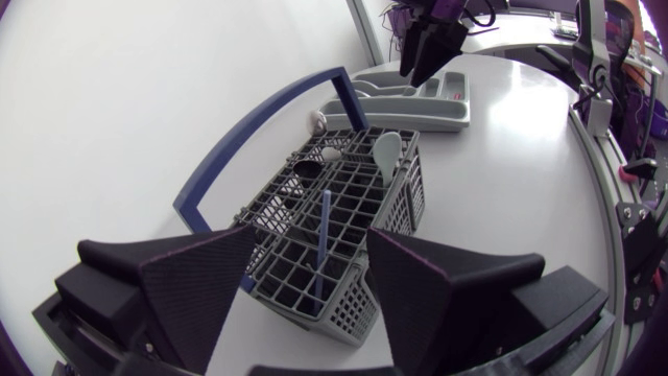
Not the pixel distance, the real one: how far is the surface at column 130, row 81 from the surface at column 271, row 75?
approximately 0.505 m
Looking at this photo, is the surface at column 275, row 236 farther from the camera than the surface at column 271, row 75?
nope
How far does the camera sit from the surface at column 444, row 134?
approximately 0.416 m
